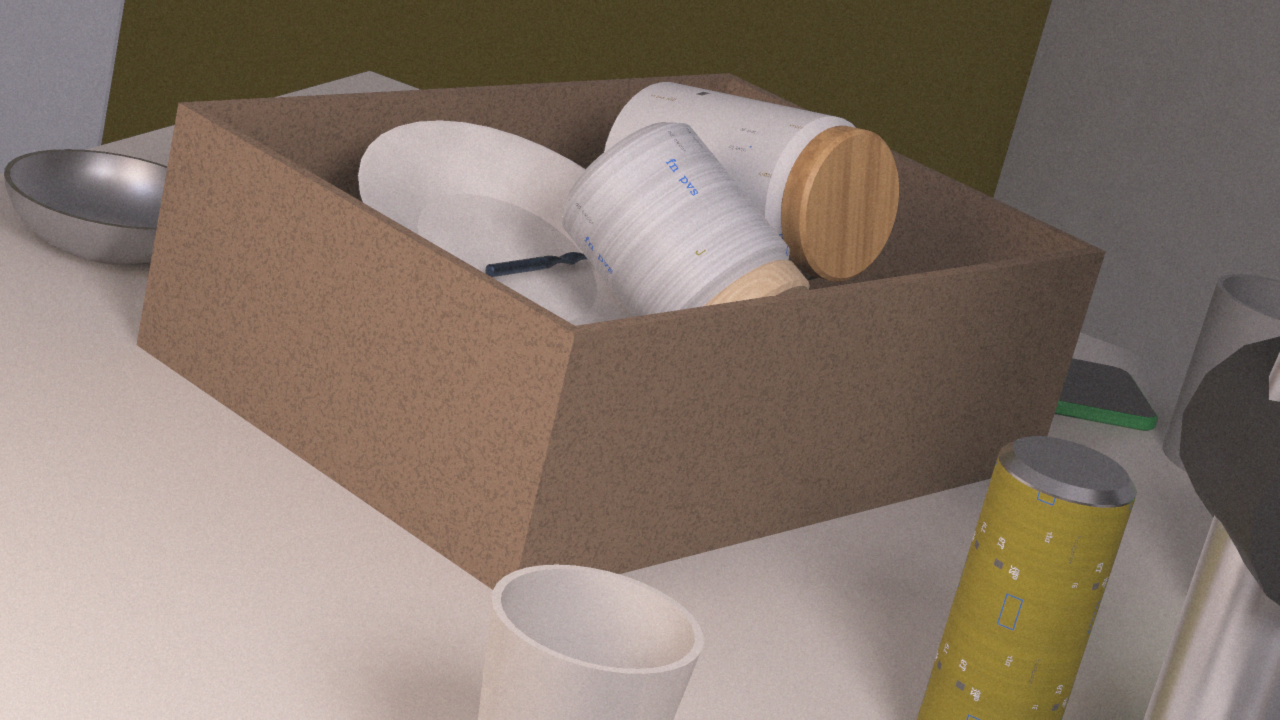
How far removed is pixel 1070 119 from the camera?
4457 mm

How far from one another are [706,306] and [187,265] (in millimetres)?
253

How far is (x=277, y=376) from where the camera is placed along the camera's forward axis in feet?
3.727

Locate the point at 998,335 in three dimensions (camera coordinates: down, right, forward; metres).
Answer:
(-0.012, 0.173, 1.243)

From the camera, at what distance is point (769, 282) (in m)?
1.106

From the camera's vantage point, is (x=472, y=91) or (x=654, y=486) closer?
(x=654, y=486)

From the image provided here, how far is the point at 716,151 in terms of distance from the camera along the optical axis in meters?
1.203

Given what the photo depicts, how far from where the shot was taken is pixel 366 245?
108.6 cm

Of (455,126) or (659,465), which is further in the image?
(455,126)

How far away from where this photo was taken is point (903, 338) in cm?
118.3

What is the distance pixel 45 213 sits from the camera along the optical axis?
4.111 feet

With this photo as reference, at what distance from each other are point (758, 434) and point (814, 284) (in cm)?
28.8

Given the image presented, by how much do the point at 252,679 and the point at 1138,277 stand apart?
11.566 ft

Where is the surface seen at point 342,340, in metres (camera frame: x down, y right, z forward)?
(-0.008, -0.127, 1.103)

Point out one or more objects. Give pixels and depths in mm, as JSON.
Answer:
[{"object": "bowl", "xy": [89, 197], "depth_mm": 1338}]

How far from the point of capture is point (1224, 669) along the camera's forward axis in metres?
0.912

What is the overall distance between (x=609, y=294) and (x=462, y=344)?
161 millimetres
